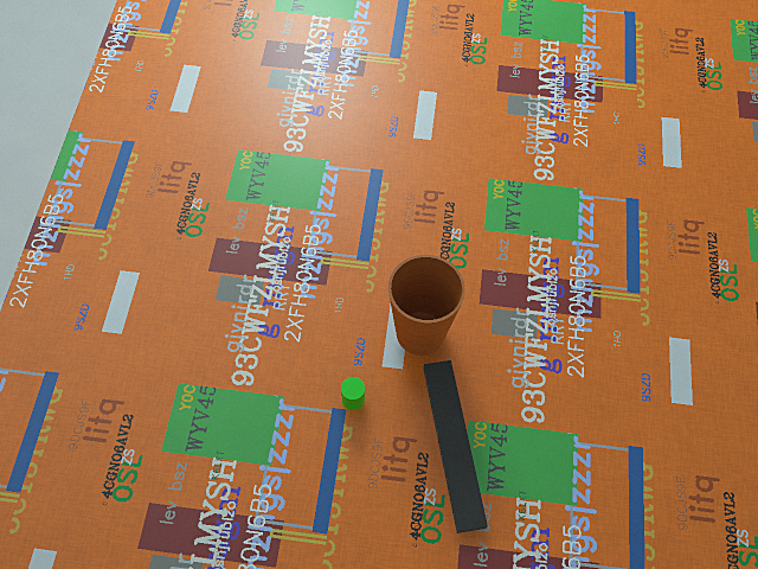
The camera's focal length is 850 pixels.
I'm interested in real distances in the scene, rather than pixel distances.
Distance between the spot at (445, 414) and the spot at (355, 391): 10.1 centimetres
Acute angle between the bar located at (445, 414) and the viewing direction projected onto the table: 11 degrees
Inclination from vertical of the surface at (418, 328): 6 degrees
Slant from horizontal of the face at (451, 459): 0 degrees
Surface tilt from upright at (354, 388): 90 degrees
